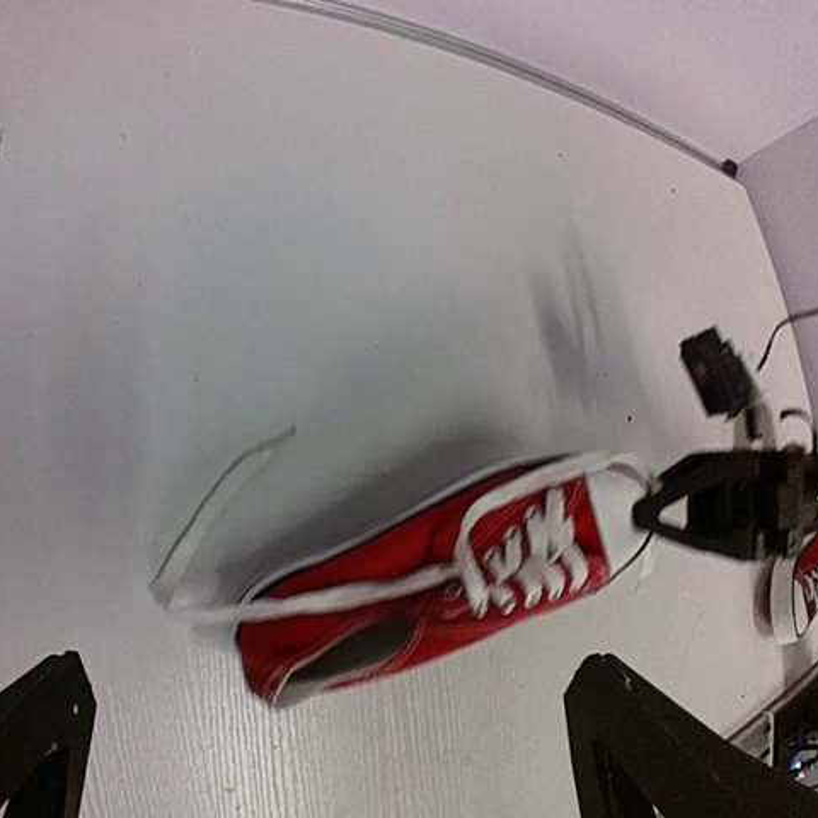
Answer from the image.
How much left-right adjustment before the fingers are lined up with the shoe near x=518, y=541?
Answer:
9.4 centimetres to the right.
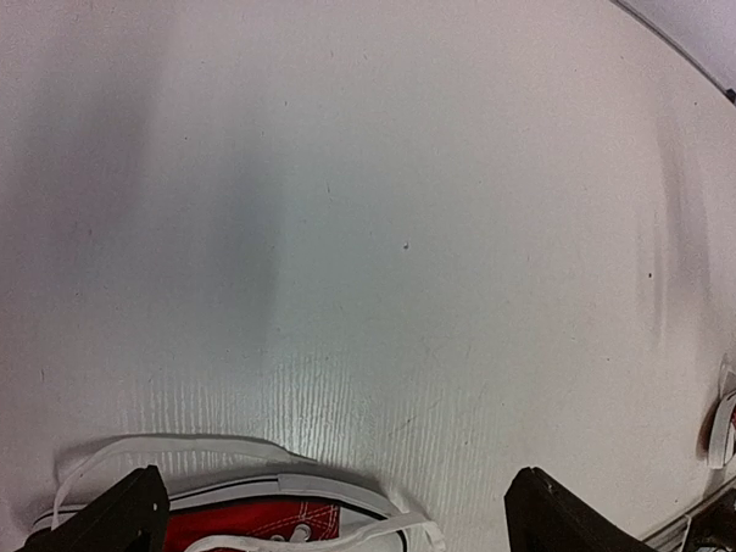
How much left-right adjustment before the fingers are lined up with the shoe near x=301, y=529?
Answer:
2.4 centimetres to the left.
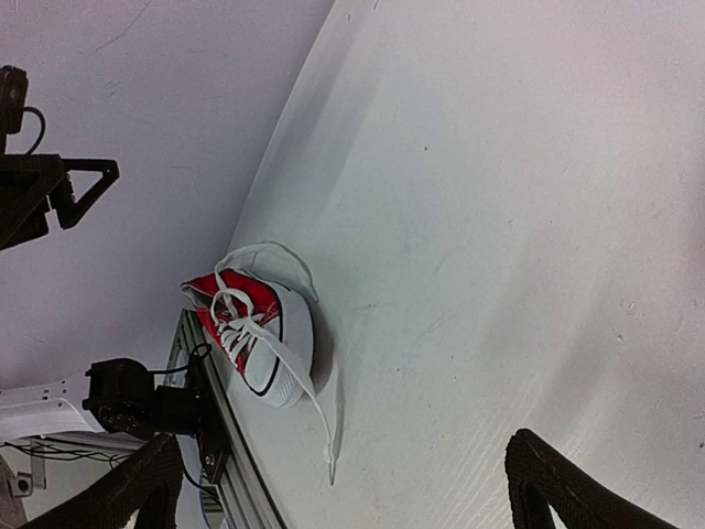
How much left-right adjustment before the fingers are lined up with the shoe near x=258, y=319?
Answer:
7.6 centimetres to the left.
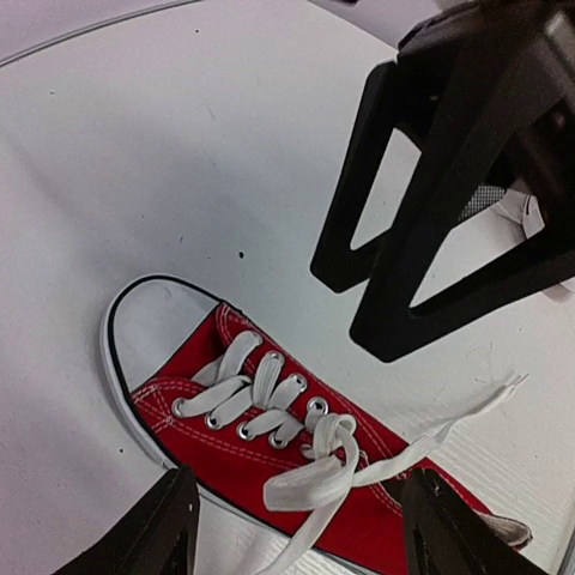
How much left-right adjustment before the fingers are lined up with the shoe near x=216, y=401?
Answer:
4.2 centimetres to the left.
